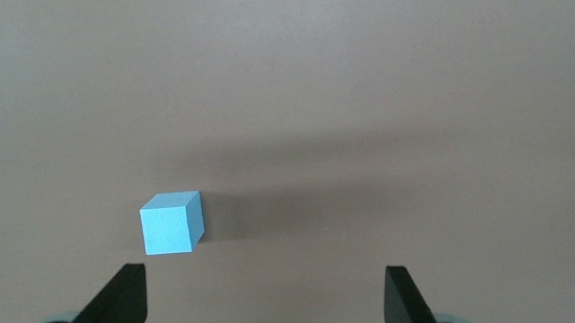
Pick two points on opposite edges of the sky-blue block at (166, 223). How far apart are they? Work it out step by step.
Real size ≈ 8.0 cm
Edges: (141, 226), (203, 221)
Apparent size = √((203 − 141)² + (226 − 221)²) = 62 px
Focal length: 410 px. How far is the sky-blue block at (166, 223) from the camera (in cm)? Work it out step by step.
Depth = focal length × real size ÷ apparent size = 410 × 8.0 ÷ 62 = 52.9 cm
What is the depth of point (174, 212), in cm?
49.1
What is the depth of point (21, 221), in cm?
57.4
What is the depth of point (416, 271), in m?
0.562
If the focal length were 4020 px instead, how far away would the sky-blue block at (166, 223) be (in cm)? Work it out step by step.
Depth = focal length × real size ÷ apparent size = 4020 × 8.0 ÷ 62 = 518.7 cm
